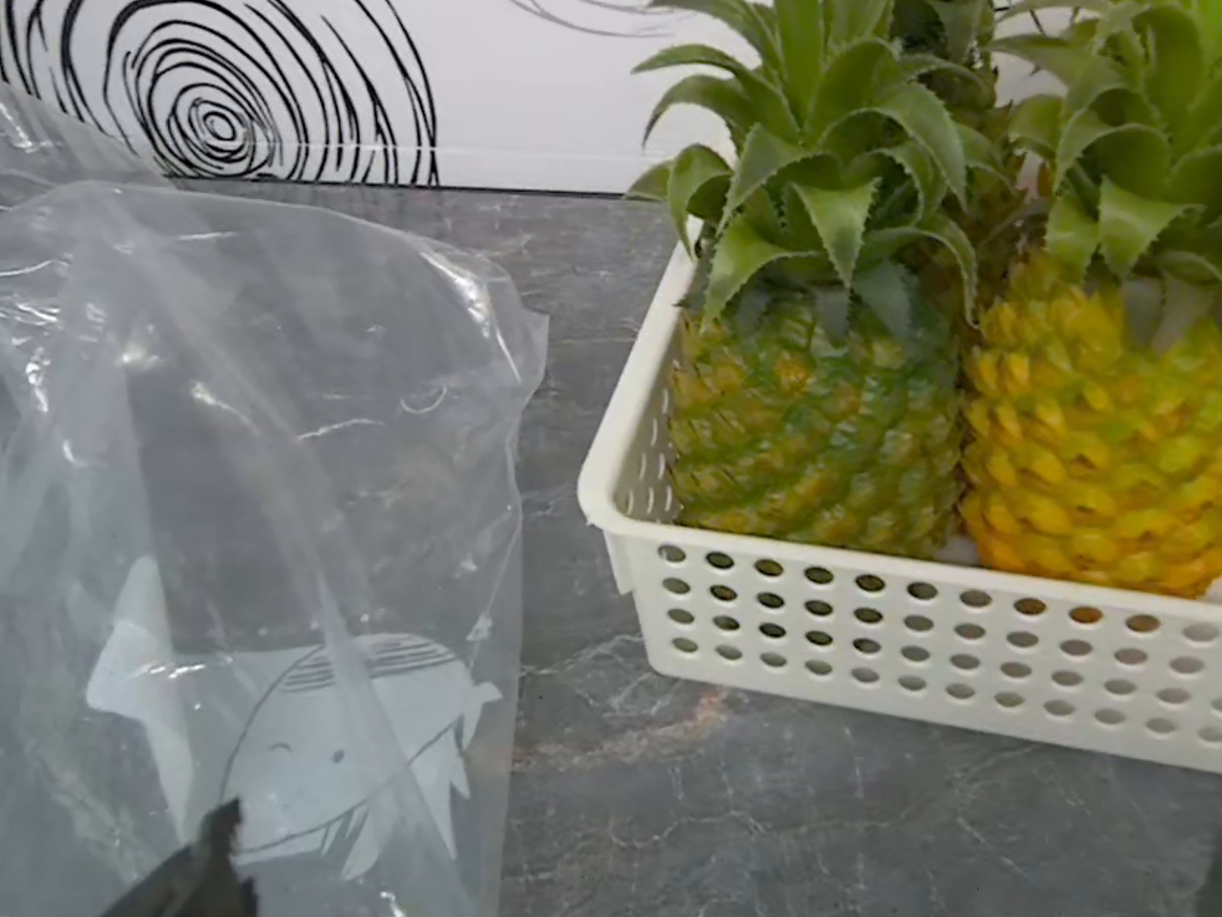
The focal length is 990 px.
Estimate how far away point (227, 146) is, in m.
0.65
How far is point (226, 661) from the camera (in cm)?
35.5
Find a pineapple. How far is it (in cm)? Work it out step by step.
Position in the image: (820, 350)
Endpoints: (667, 203), (957, 217)
Span in the image = √((957 − 667)² + (217 − 203)²) = 290 px
True span ≈ 7.5 cm
Distance = focal length × true span ÷ span in the image = 990 × 7.5 ÷ 290 = 25.6 cm
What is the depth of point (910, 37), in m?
0.31
